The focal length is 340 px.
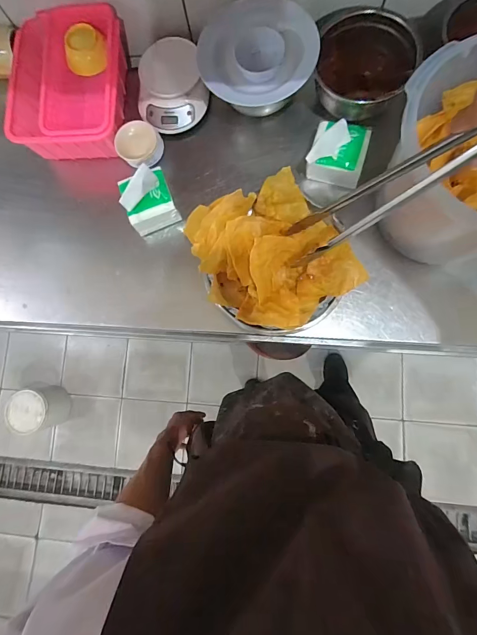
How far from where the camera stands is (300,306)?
58.4 centimetres

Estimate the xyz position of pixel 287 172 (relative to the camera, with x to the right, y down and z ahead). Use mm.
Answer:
(84, -249, 577)

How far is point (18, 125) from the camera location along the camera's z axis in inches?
26.28

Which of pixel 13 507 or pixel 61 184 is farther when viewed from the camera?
pixel 13 507

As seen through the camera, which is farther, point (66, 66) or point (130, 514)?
point (66, 66)

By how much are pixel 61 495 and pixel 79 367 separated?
1.871 feet

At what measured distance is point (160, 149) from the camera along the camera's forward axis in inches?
28.49

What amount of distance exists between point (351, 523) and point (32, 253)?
0.807m

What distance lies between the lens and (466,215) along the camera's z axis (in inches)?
17.21

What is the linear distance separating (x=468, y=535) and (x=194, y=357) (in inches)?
50.90

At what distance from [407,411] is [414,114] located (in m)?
1.257

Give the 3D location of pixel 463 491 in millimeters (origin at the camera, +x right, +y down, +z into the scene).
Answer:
(874, 677, 1366)

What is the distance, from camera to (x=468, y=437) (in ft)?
4.584

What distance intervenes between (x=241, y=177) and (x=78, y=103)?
374 millimetres

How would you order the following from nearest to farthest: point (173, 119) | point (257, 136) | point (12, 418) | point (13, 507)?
point (173, 119)
point (257, 136)
point (12, 418)
point (13, 507)

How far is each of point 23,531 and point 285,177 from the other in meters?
1.834

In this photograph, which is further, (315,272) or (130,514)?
(315,272)

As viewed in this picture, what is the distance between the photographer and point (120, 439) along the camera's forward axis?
1.509 meters

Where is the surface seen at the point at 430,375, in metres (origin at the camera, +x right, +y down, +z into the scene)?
(0.790, 0.238, 1.423)

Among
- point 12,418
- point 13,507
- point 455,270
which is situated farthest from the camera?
point 13,507

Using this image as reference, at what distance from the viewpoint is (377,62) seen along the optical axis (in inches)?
26.11

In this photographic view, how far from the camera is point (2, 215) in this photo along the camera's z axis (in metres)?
0.764

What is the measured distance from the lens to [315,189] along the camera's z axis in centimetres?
70.5
